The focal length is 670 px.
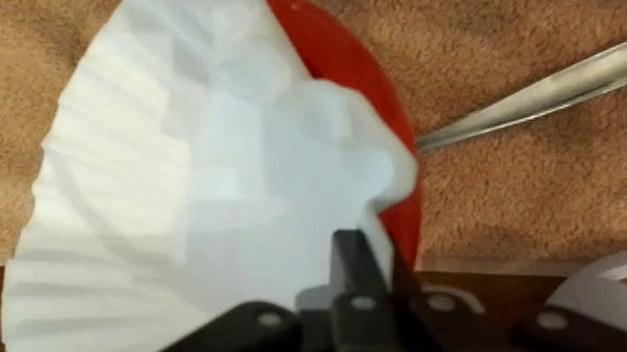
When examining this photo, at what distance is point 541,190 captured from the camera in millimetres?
287

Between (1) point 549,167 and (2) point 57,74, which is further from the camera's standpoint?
(2) point 57,74

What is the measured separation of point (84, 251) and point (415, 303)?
4.36 inches

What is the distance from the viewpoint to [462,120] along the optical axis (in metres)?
0.287

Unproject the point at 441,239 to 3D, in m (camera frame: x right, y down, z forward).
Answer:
(0.053, 0.027, 0.289)

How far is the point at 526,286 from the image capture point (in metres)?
0.284

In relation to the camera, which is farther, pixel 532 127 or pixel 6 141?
pixel 6 141

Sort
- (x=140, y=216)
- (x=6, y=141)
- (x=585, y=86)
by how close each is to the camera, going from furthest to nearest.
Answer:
(x=6, y=141) > (x=585, y=86) > (x=140, y=216)

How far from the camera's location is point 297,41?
19.9 cm

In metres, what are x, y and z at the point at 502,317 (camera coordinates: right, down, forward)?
(0.078, 0.059, 0.284)

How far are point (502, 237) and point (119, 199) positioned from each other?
0.164 metres

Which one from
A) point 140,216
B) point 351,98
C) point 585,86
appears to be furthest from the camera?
point 585,86

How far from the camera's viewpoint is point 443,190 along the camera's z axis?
0.953 ft

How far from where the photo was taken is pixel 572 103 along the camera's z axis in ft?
0.959

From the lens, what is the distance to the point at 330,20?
0.207 m

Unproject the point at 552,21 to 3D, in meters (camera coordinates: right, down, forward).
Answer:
(0.098, -0.064, 0.293)

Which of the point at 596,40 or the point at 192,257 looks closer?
the point at 192,257

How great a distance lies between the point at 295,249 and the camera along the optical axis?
0.176m

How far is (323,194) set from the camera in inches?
6.83

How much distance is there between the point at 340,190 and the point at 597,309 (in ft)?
0.381

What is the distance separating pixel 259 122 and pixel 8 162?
7.43 inches

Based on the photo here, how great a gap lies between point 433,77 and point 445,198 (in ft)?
0.172

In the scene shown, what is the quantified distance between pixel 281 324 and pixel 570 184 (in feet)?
0.663
